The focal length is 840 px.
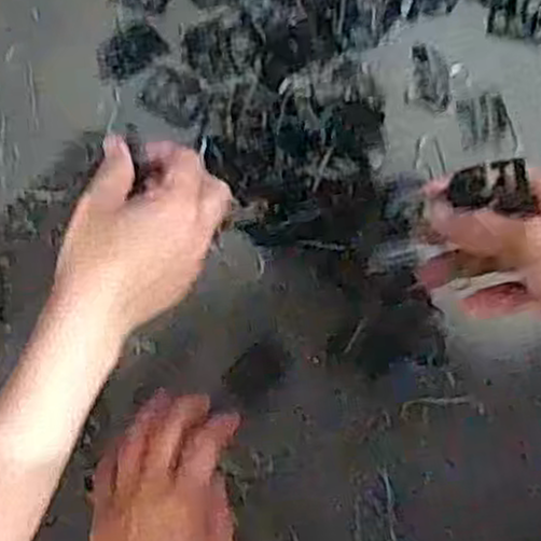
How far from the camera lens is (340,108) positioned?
52.1 centimetres

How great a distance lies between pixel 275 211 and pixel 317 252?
36 mm

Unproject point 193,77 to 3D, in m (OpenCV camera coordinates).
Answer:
(-0.048, -0.121, 0.519)

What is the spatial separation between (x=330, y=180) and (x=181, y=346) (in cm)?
13.7

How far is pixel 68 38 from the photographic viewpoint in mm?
520

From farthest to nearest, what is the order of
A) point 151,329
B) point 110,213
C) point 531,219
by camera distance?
point 151,329 → point 110,213 → point 531,219

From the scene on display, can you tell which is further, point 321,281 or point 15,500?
point 321,281

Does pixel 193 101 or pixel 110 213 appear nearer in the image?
pixel 110 213

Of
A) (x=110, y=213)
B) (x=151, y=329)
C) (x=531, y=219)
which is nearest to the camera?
(x=531, y=219)

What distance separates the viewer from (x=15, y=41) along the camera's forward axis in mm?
517

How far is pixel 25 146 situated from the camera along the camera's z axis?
0.515 m

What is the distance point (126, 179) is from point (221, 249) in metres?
0.085

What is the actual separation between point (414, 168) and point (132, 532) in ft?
0.883

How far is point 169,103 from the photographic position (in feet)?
1.693

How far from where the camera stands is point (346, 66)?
52.0 cm

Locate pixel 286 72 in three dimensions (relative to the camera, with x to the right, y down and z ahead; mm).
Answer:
(10, -123, 522)

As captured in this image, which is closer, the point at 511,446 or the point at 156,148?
the point at 156,148

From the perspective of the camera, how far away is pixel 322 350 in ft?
1.739

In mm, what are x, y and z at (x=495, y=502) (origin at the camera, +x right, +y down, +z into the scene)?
(131, 136, 522)

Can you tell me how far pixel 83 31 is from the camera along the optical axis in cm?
52.0

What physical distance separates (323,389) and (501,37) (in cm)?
24.5

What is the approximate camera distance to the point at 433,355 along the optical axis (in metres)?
0.522

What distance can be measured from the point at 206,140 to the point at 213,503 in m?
0.215
